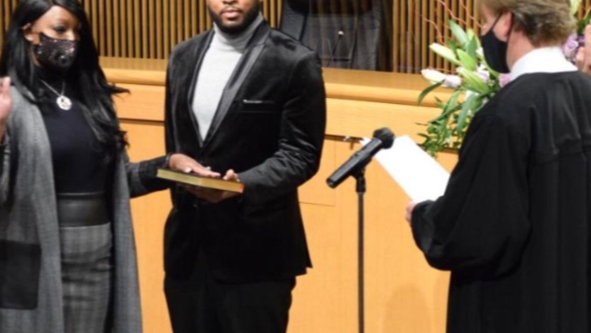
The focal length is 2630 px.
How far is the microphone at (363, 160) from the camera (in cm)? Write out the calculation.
Edge pixels: (331, 188), (391, 130)
Physical size parallel to the image plane ≈ 19.9 cm
Size in pixels = √((391 - 331)² + (188 - 130)²) = 83 px
Depth = focal length · physical size / size in pixels = 2630 · 19.9 / 83 = 630.6 cm
